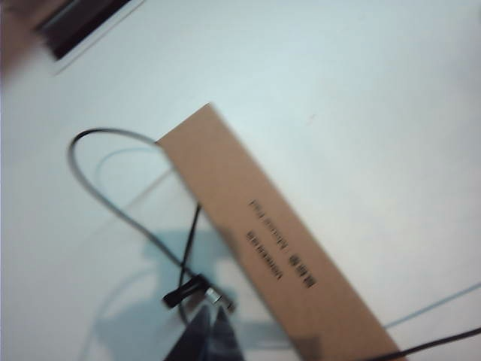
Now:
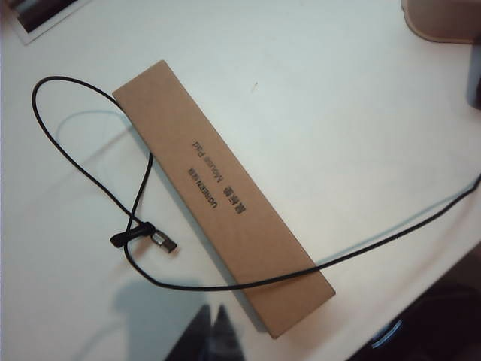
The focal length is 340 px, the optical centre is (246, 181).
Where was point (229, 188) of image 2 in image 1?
[296, 256]
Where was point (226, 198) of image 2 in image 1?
[292, 268]
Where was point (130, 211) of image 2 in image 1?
[180, 262]
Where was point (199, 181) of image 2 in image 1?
[260, 247]
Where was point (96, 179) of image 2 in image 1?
[141, 226]
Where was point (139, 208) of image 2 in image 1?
[189, 260]
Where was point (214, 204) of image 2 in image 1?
[279, 274]
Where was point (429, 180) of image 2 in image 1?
out of view
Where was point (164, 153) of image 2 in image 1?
[218, 212]
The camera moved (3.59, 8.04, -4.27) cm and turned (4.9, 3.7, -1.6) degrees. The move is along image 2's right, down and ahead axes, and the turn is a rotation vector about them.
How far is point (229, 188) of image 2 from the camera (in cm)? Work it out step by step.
Match in image 1: (296, 256)
Lens distortion: small
With the camera's turn undone = (296, 256) rotated by (-4.9, -3.7, 1.6) degrees = (272, 288)
Parallax in y = 288 − 188 = 100 px
Pixels from centre = 288 − 181 = 107 px
Depth = (focal length × move down − pixels from centre × move ahead) ÷ parallax = (340 × 8.04 − 107 × (-4.27)) ÷ 100 = (2733.6 − (-456.89)) ÷ 100 = 3190.49 ÷ 100 = 31.9 cm
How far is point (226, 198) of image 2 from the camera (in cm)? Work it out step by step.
Match in image 1: (292, 268)
Lens distortion: small
With the camera's turn undone = (292, 268) rotated by (-4.9, -3.7, 1.6) degrees = (268, 300)
Parallax in y = 300 − 198 = 102 px
Pixels from centre = 300 − 181 = 119 px
Depth = (focal length × move down − pixels from centre × move ahead) ÷ parallax = (340 × 8.04 − 119 × (-4.27)) ÷ 102 = (2733.6 − (-508.13)) ÷ 102 = 3241.73 ÷ 102 = 31.8 cm
